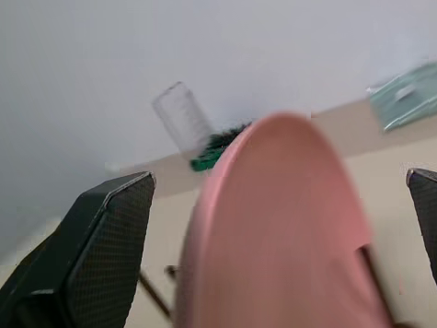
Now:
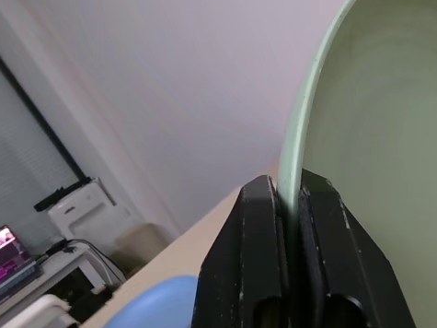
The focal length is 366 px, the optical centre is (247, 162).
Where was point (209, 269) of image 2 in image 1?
on the gripper
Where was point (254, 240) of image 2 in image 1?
on the gripper
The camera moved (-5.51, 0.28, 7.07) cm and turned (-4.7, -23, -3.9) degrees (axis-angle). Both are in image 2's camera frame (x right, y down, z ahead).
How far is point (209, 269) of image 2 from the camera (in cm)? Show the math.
In image 1: it moves with the camera, so can't triangulate
Depth ≈ 6.5 cm
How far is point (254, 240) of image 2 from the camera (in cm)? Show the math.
In image 1: it moves with the camera, so can't triangulate
Depth ≈ 6.7 cm
